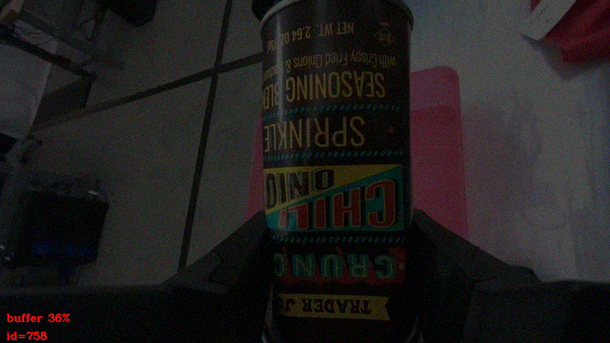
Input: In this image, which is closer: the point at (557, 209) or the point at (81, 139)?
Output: The point at (557, 209).
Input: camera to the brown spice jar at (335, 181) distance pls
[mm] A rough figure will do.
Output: I'd estimate 78 millimeters.
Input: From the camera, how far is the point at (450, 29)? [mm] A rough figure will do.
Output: It's roughly 384 millimeters from the lens.
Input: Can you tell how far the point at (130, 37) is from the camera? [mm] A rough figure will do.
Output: It's roughly 3037 millimeters from the lens.
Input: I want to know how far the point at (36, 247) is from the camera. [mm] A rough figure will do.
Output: That's 2069 millimeters.
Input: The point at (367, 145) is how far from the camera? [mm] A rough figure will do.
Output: Roughly 78 millimeters from the viewpoint.
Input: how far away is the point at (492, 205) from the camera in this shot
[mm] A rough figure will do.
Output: Looks like 314 millimeters.
